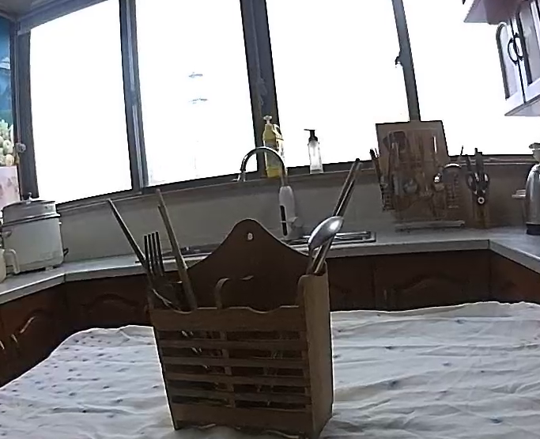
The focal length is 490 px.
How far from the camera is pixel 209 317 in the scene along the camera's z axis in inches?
15.75

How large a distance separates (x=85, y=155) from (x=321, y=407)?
229.8 centimetres

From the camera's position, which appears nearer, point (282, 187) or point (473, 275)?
point (473, 275)

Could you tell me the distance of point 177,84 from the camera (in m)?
2.306

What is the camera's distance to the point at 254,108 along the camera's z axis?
87.20 inches

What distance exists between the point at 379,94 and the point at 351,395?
1.872 m

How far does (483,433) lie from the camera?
33.9 centimetres

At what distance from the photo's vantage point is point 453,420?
37.1cm

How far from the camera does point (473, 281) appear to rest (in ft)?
4.494

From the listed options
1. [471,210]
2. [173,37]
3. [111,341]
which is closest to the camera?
[111,341]

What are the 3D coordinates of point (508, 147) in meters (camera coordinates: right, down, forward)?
(1.059, -0.364, 1.997)

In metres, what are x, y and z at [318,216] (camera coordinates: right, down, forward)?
(0.198, -0.015, 2.006)

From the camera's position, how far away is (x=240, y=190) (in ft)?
6.857

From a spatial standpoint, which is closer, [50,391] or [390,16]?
[50,391]

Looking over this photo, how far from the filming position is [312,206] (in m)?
2.011

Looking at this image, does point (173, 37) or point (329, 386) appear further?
point (173, 37)

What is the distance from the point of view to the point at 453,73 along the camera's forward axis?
2.053 meters

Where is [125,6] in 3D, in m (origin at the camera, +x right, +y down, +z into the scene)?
(-0.739, -1.151, 2.322)

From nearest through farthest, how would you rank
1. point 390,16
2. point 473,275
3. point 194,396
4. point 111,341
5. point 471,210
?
point 194,396 → point 111,341 → point 473,275 → point 471,210 → point 390,16

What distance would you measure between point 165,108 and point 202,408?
208.9cm

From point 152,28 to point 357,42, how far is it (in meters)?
1.019

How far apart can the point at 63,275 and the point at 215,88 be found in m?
1.150

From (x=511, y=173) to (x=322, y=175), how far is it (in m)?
0.788
